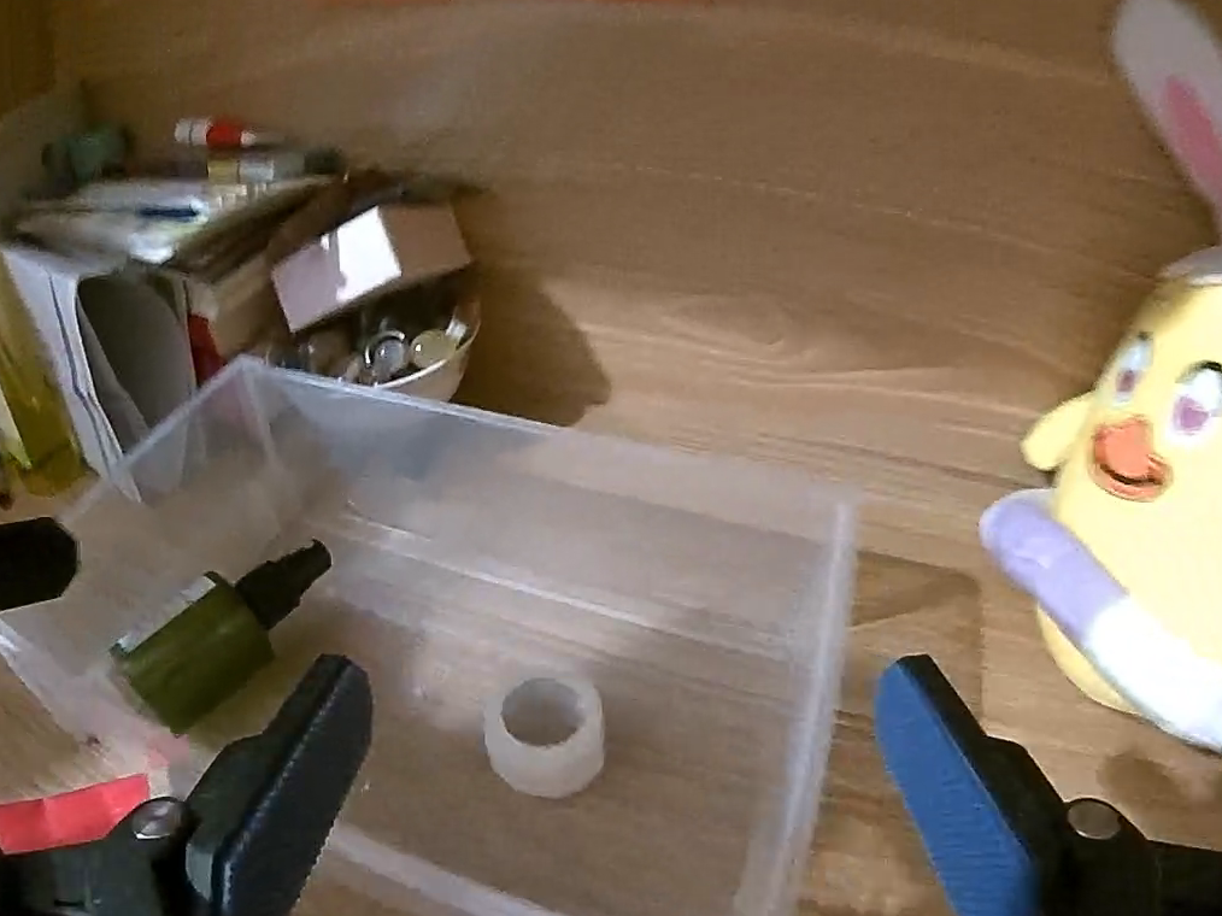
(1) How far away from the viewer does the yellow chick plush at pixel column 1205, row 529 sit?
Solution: I'd say 17.9 cm.
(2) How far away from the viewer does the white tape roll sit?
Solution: I'd say 23.3 cm.
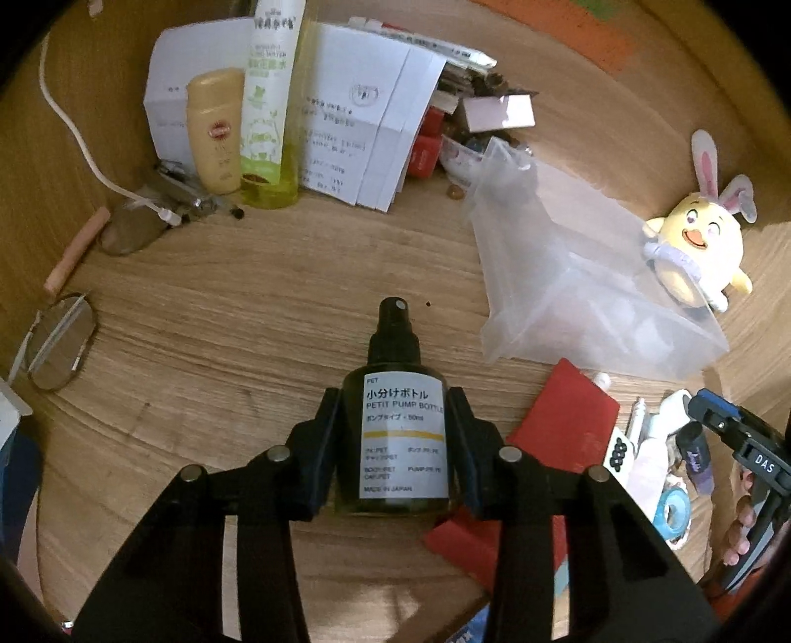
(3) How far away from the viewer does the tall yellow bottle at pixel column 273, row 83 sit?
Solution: I'd say 13.2 cm.
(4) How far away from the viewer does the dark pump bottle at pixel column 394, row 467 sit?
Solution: I'd say 7.8 cm.
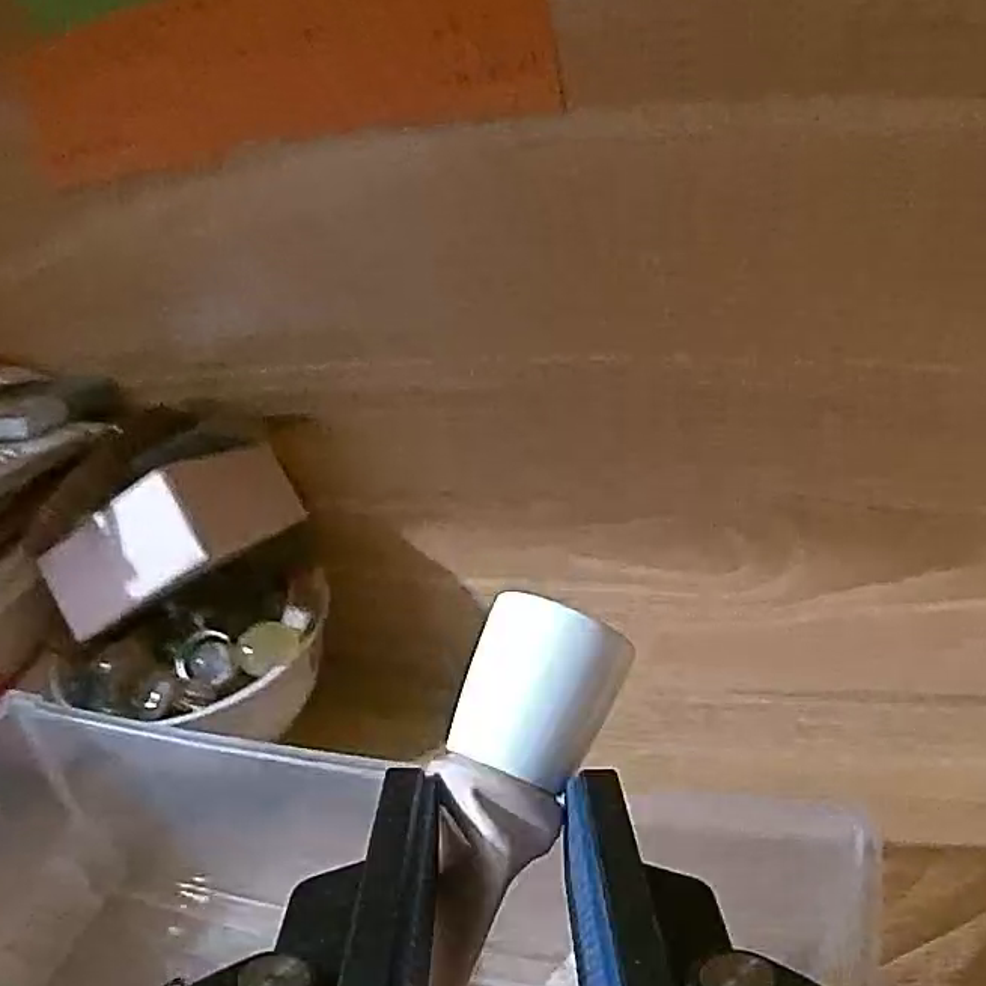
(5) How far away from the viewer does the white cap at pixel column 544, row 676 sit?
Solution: I'd say 12.6 cm.
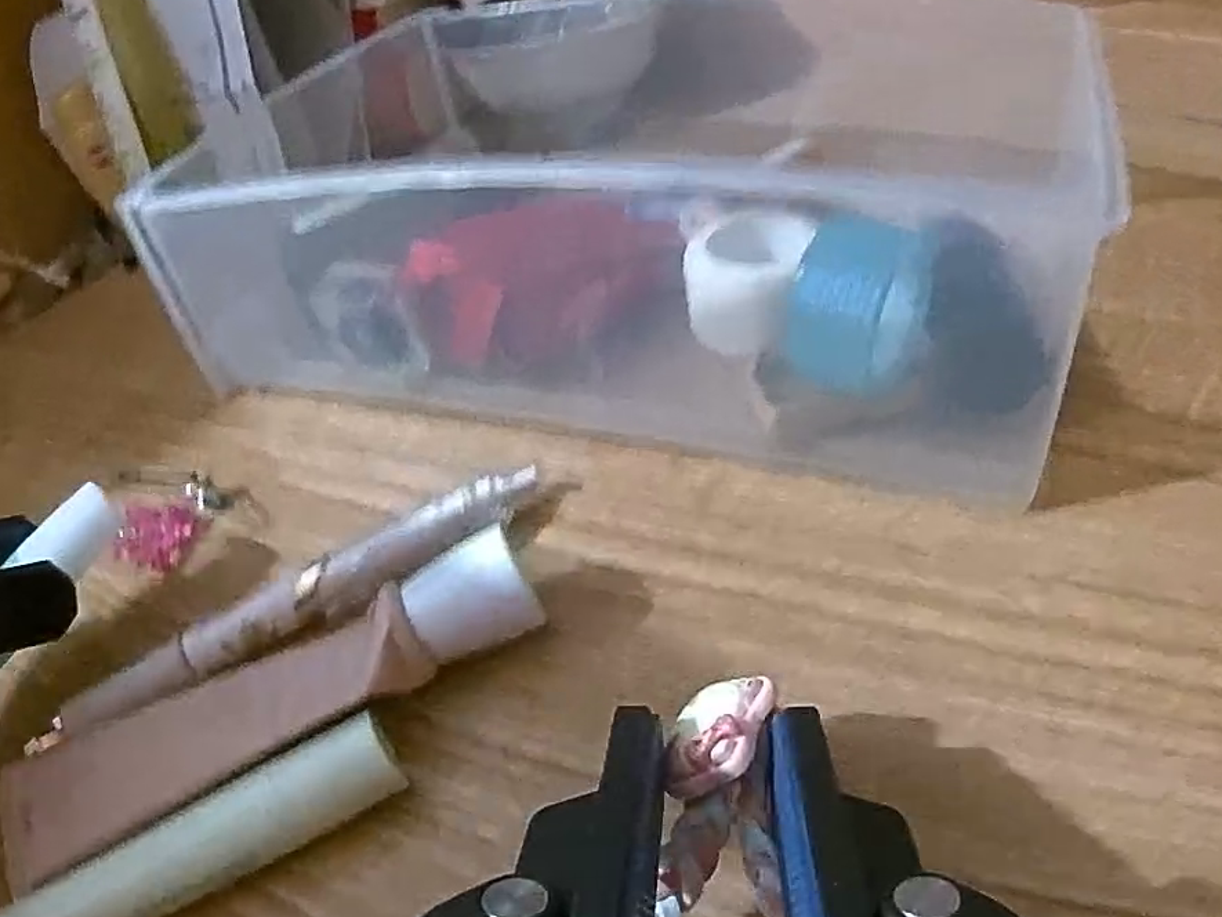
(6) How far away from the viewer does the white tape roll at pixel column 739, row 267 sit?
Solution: I'd say 15.3 cm.
